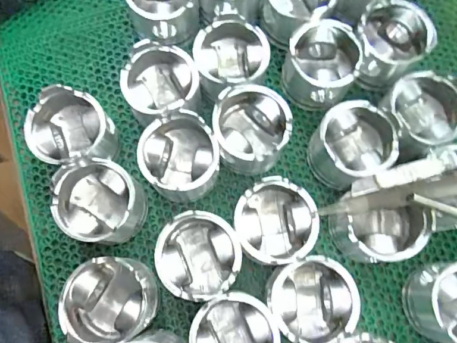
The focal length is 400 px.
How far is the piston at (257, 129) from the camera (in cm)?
49.4
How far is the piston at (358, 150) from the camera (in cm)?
49.4
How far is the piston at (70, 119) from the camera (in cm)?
49.3
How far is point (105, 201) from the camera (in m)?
0.436
